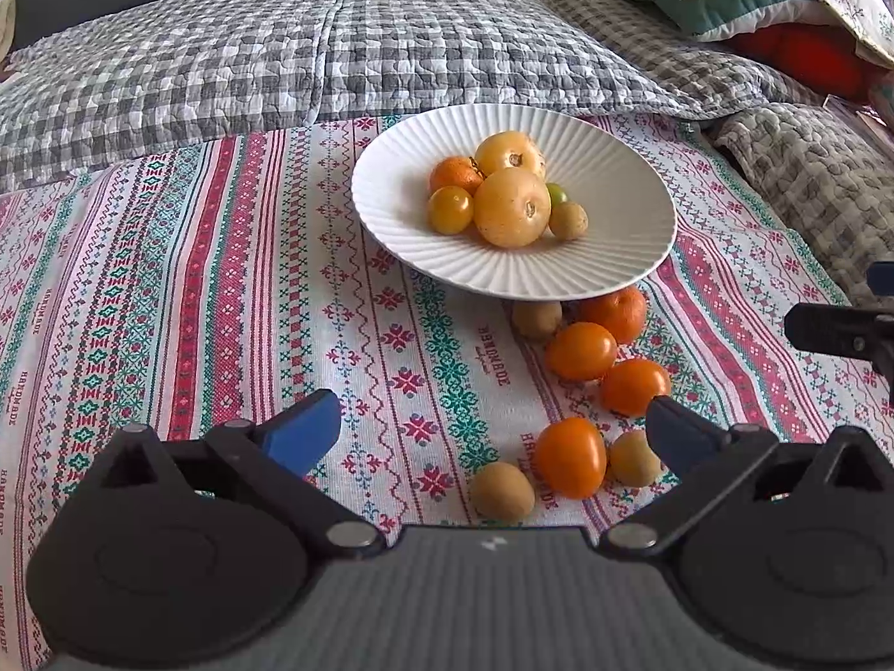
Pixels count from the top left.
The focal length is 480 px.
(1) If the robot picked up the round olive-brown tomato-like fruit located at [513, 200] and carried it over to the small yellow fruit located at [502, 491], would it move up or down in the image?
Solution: down
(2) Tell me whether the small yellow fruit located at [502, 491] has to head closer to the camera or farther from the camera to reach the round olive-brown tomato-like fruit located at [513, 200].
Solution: farther
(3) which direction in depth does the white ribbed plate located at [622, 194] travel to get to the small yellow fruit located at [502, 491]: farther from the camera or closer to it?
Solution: closer
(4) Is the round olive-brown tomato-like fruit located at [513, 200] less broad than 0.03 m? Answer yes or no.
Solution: no
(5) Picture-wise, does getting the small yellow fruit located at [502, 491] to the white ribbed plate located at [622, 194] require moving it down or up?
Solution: up
